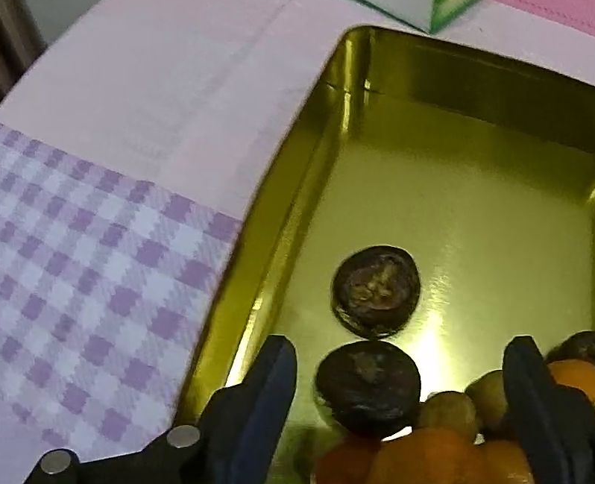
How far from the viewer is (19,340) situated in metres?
0.201

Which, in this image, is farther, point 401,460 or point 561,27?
point 561,27

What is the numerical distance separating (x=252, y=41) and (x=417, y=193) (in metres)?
0.154

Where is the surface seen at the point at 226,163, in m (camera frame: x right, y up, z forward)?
(-0.038, 0.040, 0.235)

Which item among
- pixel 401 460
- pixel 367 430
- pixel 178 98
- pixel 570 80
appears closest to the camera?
pixel 401 460

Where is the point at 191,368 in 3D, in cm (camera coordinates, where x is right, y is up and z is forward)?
(-3.6, -4.0, 14.3)

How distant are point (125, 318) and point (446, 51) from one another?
0.199 metres

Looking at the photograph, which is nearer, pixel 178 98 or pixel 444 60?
pixel 444 60

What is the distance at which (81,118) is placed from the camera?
263 millimetres

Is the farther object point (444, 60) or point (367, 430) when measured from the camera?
point (444, 60)

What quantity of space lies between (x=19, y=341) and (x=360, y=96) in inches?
8.89

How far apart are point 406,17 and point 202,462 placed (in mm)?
289

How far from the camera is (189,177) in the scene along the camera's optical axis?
0.765ft

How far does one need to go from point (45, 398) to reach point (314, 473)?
0.437ft

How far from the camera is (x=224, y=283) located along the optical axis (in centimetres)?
15.6

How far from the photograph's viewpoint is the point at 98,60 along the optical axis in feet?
0.947

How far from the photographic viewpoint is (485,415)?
153 millimetres

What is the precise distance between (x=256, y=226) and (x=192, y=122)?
0.110 meters

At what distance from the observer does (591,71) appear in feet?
0.834

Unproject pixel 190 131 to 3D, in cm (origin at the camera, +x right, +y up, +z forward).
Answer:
(-6.2, 6.0, 24.8)

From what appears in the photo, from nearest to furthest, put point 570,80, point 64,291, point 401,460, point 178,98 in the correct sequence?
point 401,460, point 570,80, point 64,291, point 178,98

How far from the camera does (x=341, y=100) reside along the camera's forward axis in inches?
9.35

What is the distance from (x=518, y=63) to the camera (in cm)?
19.3
